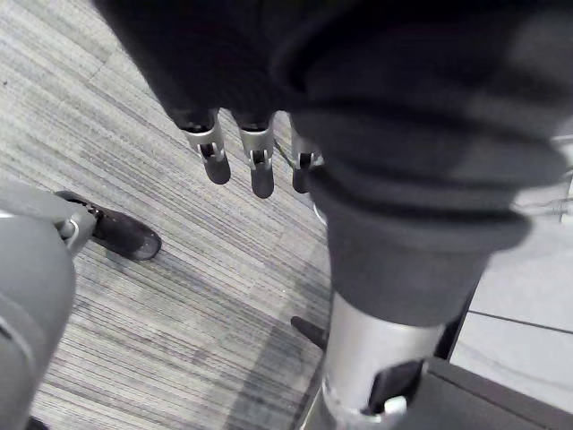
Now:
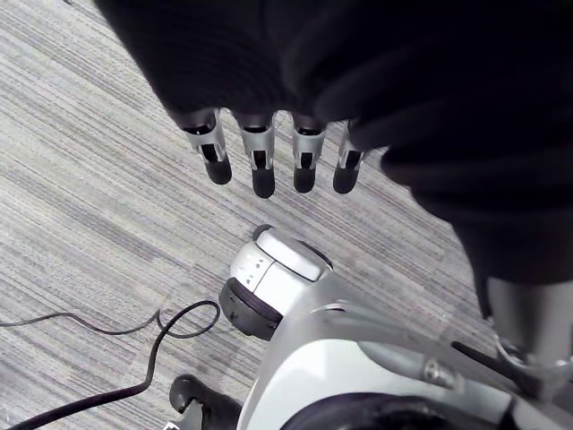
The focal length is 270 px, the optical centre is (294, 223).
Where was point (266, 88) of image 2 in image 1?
on the gripper
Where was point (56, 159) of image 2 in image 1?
out of view
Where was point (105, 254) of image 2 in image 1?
out of view
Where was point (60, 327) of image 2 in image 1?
out of view
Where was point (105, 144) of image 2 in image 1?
out of view
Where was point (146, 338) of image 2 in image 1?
out of view
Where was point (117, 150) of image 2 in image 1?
out of view
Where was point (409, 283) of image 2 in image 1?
[248, 260]
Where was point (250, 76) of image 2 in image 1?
on the gripper
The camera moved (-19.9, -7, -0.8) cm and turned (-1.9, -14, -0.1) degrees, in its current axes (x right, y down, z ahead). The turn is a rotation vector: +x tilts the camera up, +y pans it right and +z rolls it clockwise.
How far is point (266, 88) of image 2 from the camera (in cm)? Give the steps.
In image 1: it moves with the camera, so can't triangulate
Depth ≈ 7.9 cm
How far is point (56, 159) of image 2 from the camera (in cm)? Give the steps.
In image 1: out of view, so can't triangulate
Depth ≈ 56.7 cm
